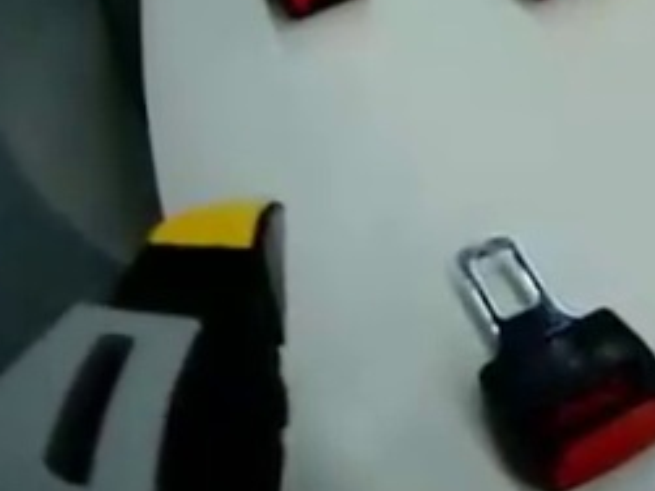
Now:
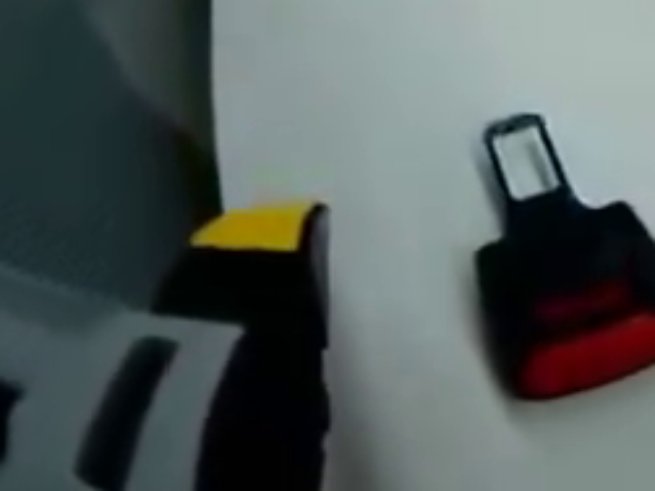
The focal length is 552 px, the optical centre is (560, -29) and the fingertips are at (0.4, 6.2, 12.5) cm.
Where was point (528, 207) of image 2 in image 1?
[514, 325]
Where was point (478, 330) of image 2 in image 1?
[493, 441]
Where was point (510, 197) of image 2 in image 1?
[495, 317]
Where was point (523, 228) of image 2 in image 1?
[514, 344]
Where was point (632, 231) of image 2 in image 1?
[619, 331]
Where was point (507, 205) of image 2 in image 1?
[494, 325]
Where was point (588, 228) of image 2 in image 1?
[578, 335]
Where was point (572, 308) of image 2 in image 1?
[583, 405]
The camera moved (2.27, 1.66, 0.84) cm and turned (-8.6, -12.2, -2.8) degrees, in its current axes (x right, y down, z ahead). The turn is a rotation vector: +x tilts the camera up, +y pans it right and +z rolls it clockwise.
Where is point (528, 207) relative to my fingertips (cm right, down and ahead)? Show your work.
Same point in image 1: (514, 325)
Lens distortion: too large to triangulate
Depth ≈ 14.6 cm
Right of the camera ≈ -0.9 cm
Down from the camera ≈ 6.7 cm
From the fingertips = (right, down, depth) − fingertips = (-0.9, 6.7, 14.6) − (0.4, 6.2, 12.5) = (-1.3, 0.5, 2.1) cm
Would closing now pinch that exact spot? no
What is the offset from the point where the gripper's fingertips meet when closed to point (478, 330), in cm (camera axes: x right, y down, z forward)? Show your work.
Same point in image 1: (493, 441)
Lens distortion: too large to triangulate
Depth ≈ 13.1 cm
Right of the camera ≈ -2.3 cm
Down from the camera ≈ 10.2 cm
From the fingertips = (right, down, depth) − fingertips = (-2.3, 10.2, 13.1) − (0.4, 6.2, 12.5) = (-2.7, 4.0, 0.6) cm
Would closing now pinch that exact spot? no
